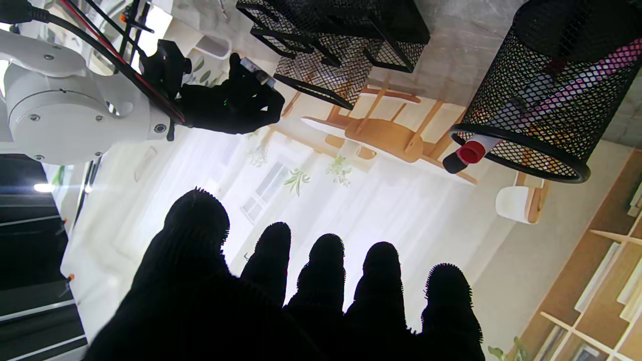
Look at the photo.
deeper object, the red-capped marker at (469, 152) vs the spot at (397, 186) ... the spot at (397, 186)
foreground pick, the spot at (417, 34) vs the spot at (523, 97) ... the spot at (523, 97)
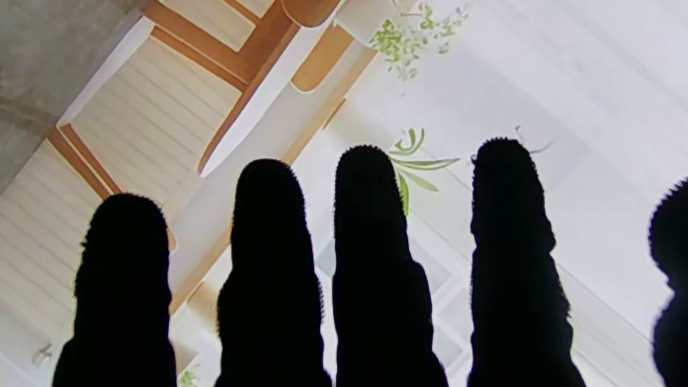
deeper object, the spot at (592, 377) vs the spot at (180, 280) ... the spot at (180, 280)
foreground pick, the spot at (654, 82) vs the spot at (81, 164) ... the spot at (654, 82)
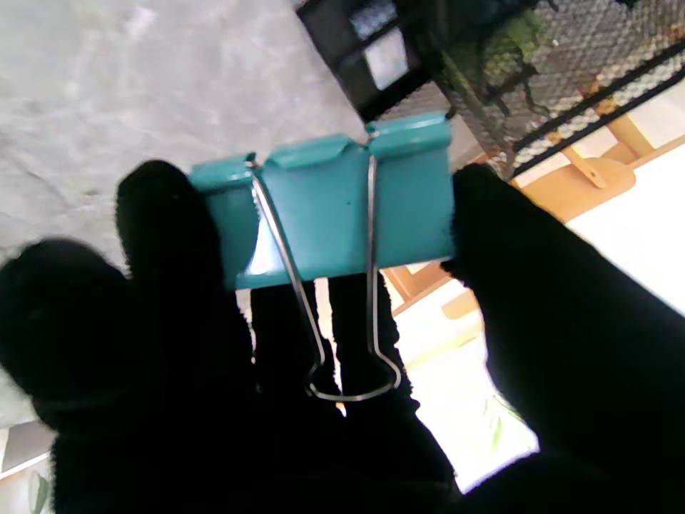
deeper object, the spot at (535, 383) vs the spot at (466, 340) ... the spot at (466, 340)
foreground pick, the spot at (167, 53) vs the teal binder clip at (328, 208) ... the teal binder clip at (328, 208)
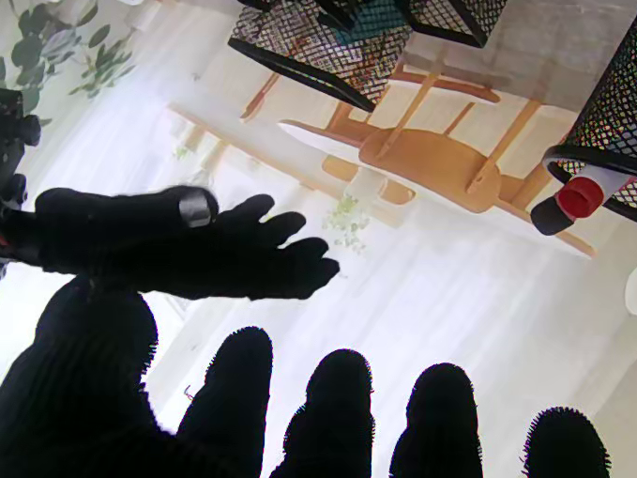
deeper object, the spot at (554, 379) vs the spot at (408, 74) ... the spot at (408, 74)
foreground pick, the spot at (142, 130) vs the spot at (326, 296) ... the spot at (326, 296)
